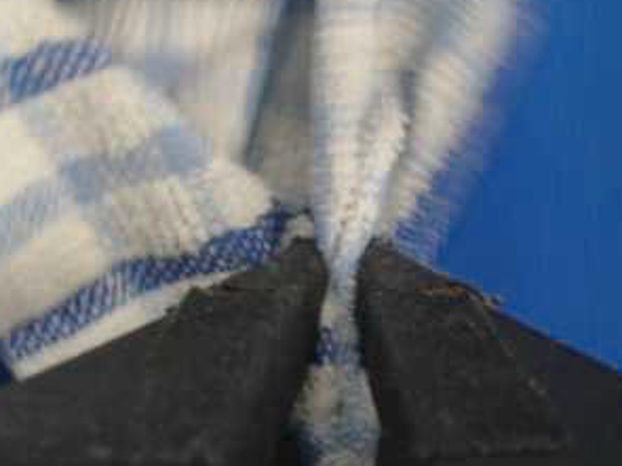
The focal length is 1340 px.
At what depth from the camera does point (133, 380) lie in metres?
0.100

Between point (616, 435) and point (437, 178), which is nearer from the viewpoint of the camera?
point (616, 435)

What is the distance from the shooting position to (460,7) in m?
0.147

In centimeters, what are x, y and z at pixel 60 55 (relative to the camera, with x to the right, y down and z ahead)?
(-2.6, -1.9, 14.2)

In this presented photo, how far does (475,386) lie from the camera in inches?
3.79

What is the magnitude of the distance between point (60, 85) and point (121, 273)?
0.82 inches

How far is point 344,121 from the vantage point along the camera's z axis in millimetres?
140

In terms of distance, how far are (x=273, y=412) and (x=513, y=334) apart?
2.2 centimetres

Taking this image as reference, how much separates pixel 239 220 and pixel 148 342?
0.033 metres

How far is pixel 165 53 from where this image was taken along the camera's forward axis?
5.78 inches

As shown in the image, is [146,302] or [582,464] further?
[146,302]

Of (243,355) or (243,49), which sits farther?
(243,49)

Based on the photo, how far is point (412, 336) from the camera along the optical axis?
0.359ft

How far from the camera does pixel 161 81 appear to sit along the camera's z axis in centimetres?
14.6

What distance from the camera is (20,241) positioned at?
13.9cm

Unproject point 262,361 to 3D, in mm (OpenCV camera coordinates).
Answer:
(-4, 10, 106)

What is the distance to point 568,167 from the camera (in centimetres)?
15.0

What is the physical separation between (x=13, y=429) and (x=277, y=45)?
0.071 metres

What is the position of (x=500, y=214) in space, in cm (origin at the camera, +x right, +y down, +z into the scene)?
(2.1, -0.2, 15.0)
